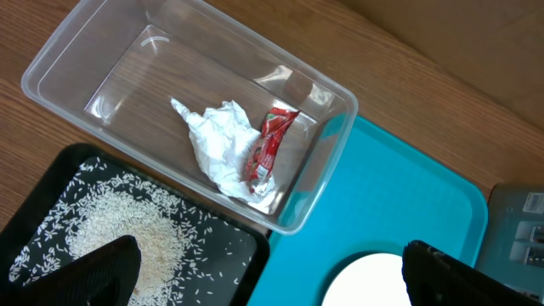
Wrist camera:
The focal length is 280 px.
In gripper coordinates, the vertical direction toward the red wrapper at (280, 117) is down.
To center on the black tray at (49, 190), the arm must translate left.
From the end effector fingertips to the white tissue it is 26cm.
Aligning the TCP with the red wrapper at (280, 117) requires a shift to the right.
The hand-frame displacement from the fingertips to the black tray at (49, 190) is 27cm left, 11cm down and 20cm forward.
